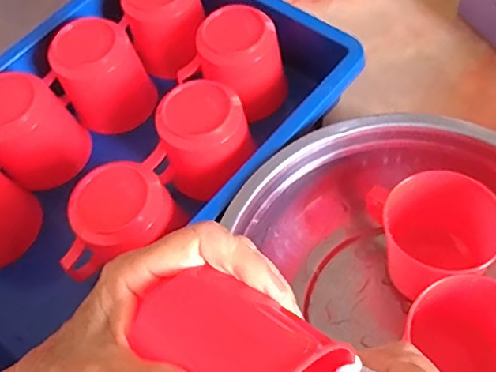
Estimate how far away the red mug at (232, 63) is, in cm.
43.9
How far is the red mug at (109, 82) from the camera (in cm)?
44.5
